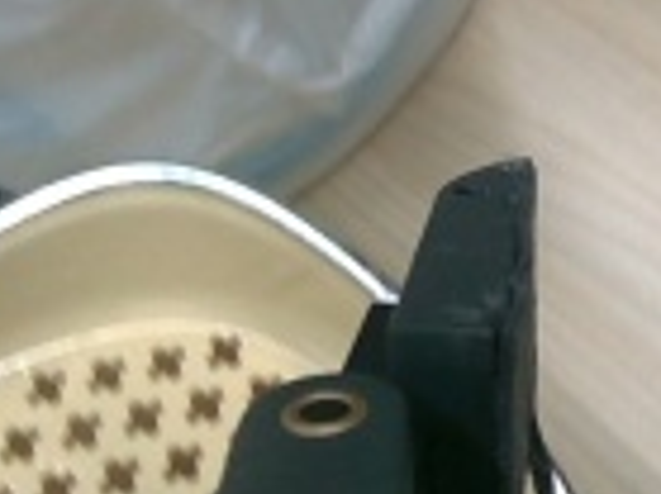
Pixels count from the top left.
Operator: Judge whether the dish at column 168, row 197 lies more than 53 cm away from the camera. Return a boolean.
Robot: False
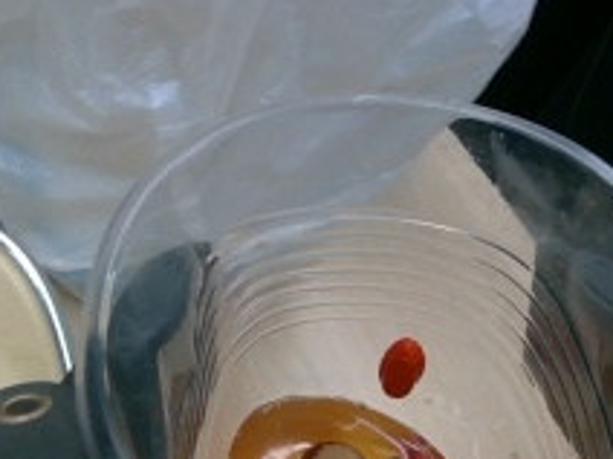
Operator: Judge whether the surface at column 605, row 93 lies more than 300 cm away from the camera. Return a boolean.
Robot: False
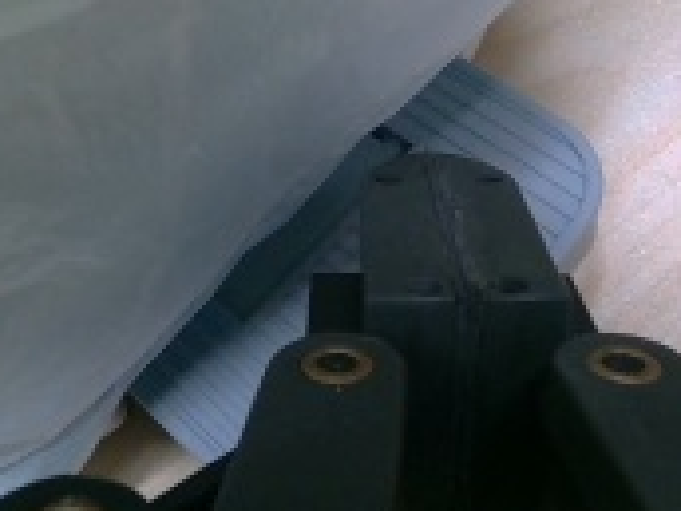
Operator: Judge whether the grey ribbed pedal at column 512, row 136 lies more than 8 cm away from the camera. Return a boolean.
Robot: True
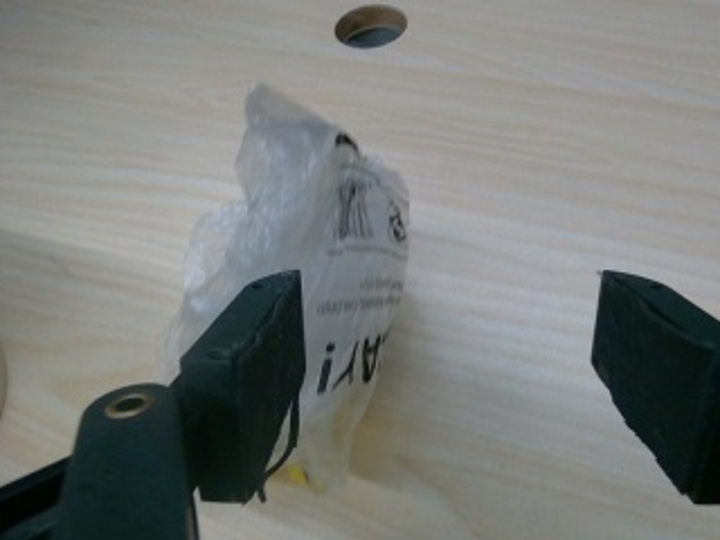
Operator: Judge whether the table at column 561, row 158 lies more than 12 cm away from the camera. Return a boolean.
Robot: True
